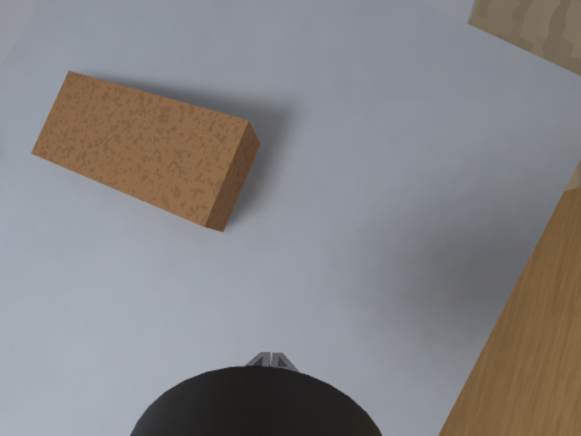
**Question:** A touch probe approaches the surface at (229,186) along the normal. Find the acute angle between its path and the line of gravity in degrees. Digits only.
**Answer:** 90

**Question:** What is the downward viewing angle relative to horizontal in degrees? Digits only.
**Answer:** 83

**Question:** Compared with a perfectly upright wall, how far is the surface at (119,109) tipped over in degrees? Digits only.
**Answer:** 73

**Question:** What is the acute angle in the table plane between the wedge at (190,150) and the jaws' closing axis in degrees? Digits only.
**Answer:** 21

